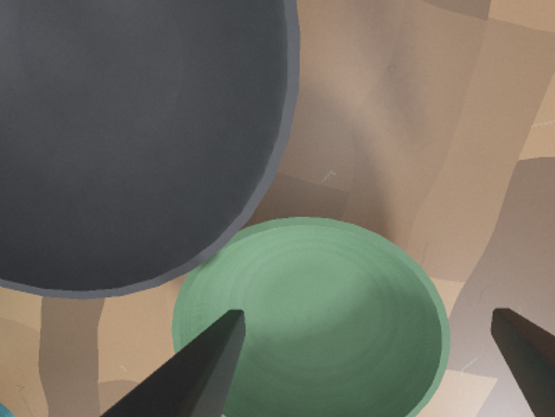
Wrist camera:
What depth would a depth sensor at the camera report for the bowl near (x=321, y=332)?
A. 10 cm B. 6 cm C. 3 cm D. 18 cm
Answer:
D. 18 cm
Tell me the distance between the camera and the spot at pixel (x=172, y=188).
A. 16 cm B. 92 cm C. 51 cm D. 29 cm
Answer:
A. 16 cm
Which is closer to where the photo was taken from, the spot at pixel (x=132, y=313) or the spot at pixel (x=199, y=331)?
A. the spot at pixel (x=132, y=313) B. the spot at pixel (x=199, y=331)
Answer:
B. the spot at pixel (x=199, y=331)
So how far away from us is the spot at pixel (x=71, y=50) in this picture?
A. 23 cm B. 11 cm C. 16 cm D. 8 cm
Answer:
C. 16 cm
